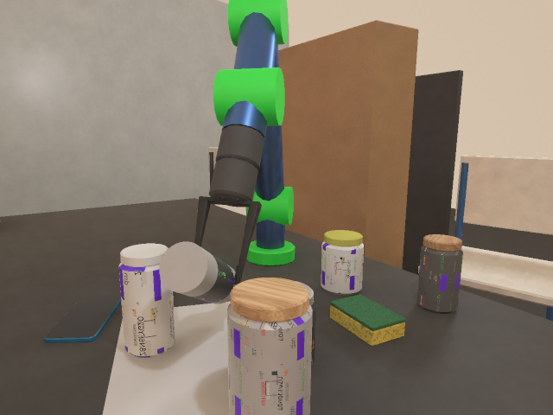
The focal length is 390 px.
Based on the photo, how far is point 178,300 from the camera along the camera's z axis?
724mm

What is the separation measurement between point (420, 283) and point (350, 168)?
0.760 m

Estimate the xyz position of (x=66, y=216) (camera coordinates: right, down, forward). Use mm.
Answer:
(-792, 34, 1438)

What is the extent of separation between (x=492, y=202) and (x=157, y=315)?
152.4cm

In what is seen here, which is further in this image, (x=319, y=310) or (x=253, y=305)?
(x=319, y=310)

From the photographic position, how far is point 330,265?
0.754 metres

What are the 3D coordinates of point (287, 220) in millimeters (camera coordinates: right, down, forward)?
(25, 29, 910)

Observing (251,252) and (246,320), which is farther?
(251,252)

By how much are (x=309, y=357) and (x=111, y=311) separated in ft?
1.341

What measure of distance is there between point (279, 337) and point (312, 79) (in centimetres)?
132.8

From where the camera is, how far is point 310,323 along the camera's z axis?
39.2 centimetres

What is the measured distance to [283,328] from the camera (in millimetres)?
365

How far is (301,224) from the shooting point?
5.523ft

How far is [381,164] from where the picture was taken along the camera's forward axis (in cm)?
137.6

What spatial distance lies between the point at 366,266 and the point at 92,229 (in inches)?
34.52

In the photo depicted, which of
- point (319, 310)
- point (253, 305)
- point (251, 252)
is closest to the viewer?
point (253, 305)

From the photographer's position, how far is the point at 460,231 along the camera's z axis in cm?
171.6

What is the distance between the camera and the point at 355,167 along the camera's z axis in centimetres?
139.3

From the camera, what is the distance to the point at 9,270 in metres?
0.868

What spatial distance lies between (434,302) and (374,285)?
0.472ft

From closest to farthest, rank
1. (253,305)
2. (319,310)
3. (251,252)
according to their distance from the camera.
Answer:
1. (253,305)
2. (319,310)
3. (251,252)

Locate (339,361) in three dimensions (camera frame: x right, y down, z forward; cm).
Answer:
(8.5, 21.1, 53.9)
